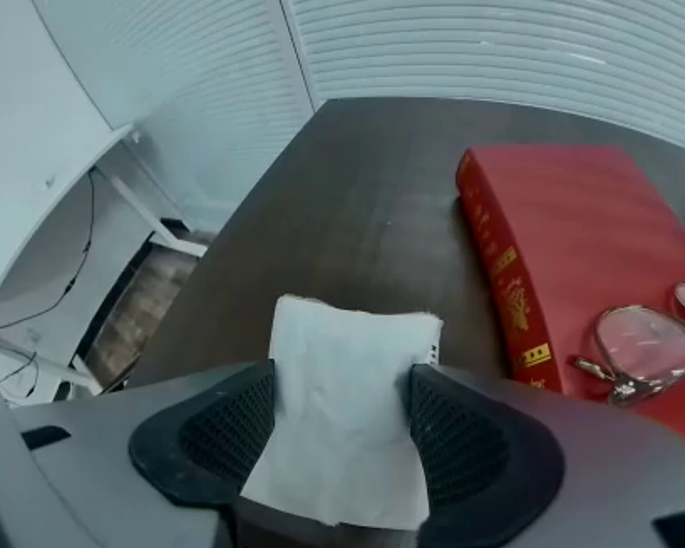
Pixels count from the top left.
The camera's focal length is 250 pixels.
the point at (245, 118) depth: 640 millimeters
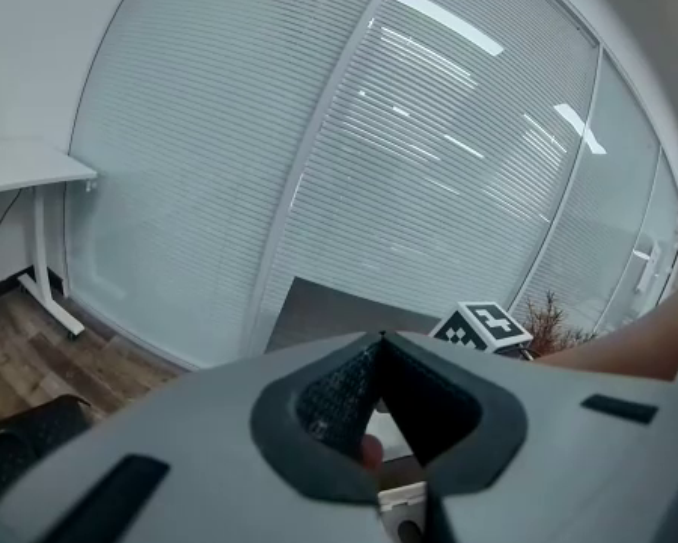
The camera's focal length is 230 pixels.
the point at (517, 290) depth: 908 millimeters
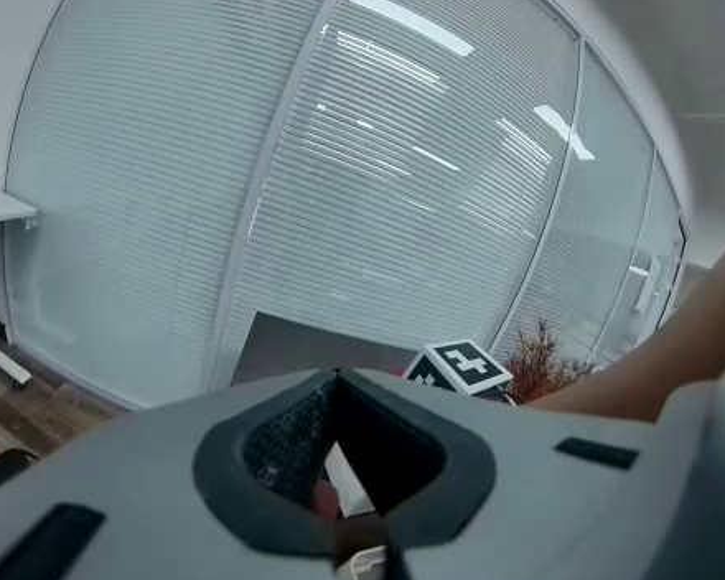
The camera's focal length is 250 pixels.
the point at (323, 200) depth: 698 millimeters
